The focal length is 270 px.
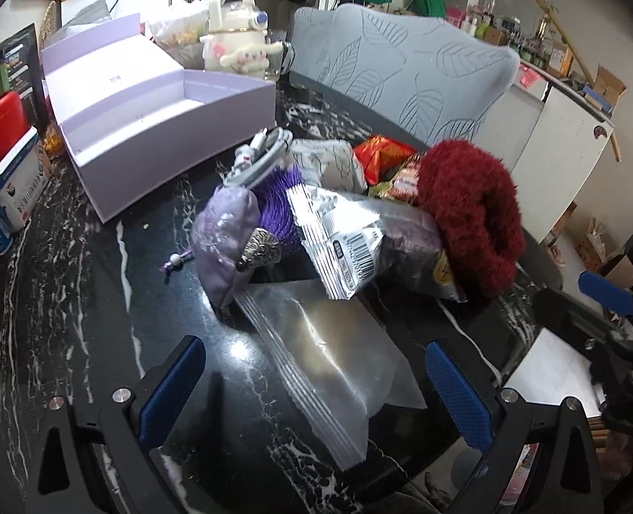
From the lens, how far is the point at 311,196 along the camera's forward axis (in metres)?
0.131

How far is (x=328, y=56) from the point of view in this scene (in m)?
0.502

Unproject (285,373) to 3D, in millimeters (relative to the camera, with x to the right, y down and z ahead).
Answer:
(-12, 46, 98)

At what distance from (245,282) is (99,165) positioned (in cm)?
15.8

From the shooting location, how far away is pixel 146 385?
0.067 meters

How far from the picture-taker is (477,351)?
0.463ft

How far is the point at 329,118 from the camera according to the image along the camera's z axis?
1.071 ft

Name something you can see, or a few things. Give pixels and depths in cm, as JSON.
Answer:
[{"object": "table", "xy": [96, 306], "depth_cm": 13.1}, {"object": "box", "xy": [161, 109], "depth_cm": 32.6}, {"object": "snack bag", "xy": [349, 240], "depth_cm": 11.2}]

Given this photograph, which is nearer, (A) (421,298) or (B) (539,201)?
(A) (421,298)

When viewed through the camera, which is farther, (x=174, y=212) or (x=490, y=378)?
(x=174, y=212)

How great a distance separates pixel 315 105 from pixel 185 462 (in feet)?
1.411

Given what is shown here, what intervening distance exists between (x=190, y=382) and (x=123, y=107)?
1.337 ft

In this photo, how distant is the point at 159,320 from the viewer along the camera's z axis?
0.134 m

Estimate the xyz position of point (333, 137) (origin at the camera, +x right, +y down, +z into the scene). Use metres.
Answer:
(0.020, -0.139, 0.289)

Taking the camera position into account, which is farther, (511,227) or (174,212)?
(174,212)

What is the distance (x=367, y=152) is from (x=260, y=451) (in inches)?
9.07

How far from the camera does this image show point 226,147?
252mm

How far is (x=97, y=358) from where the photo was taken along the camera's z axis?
0.363 feet
